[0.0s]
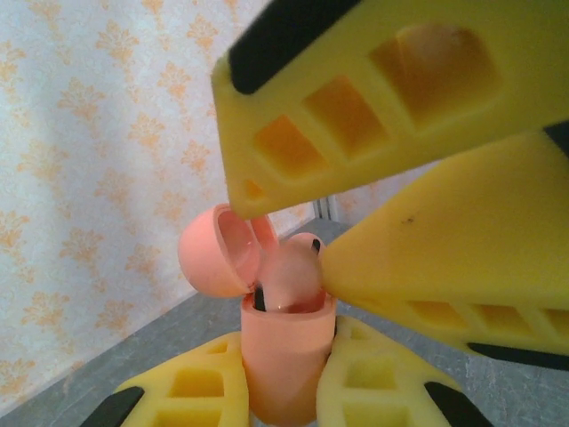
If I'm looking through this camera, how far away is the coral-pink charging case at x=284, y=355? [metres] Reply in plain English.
The photo places the coral-pink charging case at x=284, y=355 at a depth of 0.068 m.

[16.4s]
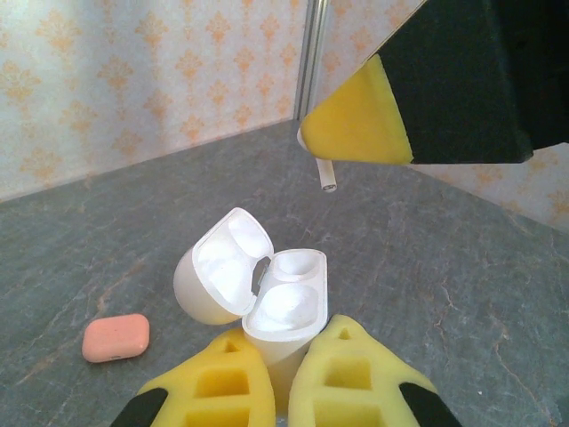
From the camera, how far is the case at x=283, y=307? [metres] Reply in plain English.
The case at x=283, y=307 sits 0.092 m from the camera.

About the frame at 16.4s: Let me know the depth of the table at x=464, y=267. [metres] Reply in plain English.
From where the picture was taken, the table at x=464, y=267 is about 0.508 m away.

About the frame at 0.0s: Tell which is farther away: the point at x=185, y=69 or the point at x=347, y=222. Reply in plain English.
Of the point at x=185, y=69 and the point at x=347, y=222, the one sitting further away is the point at x=347, y=222.

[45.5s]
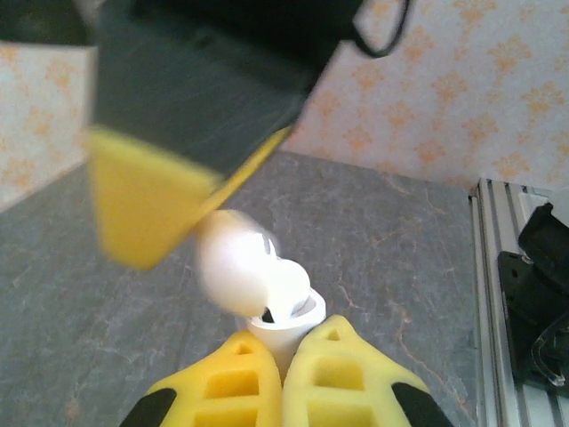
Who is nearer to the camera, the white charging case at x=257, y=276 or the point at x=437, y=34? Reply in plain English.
Of the point at x=437, y=34 and the white charging case at x=257, y=276, the one nearer the lens is the white charging case at x=257, y=276.

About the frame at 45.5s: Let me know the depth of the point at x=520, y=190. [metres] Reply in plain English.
The range from the camera to the point at x=520, y=190 is 0.627 m.

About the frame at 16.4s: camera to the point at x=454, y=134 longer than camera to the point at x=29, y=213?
no

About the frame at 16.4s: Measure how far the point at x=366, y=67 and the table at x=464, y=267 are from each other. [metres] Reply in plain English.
The distance separating the point at x=366, y=67 and the table at x=464, y=267 is roughly 0.487 m.

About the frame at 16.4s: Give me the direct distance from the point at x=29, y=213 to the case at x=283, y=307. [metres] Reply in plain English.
The Euclidean distance from the point at x=29, y=213 to the case at x=283, y=307 measures 0.549 m.

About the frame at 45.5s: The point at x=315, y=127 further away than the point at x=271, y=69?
yes

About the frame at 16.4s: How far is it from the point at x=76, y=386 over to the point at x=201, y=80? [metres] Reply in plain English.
Measured point to point, the point at x=76, y=386 and the point at x=201, y=80 are 0.573 m apart.

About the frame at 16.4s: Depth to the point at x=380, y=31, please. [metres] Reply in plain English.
The photo places the point at x=380, y=31 at a depth of 0.759 m.

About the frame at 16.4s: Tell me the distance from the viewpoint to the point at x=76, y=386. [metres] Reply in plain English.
Measured from the camera, the point at x=76, y=386 is 0.311 m away.

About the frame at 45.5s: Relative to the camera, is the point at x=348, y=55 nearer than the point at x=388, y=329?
no

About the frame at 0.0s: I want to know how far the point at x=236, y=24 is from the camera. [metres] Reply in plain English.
The depth at the point at x=236, y=24 is 0.608 m.

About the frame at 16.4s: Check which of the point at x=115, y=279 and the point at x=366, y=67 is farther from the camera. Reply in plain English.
When the point at x=115, y=279 and the point at x=366, y=67 are compared by camera distance, the farther is the point at x=115, y=279.

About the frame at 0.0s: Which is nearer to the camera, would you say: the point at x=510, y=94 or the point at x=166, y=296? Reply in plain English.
Comparing how far the point at x=510, y=94 and the point at x=166, y=296 are from the camera, the nearer is the point at x=510, y=94.

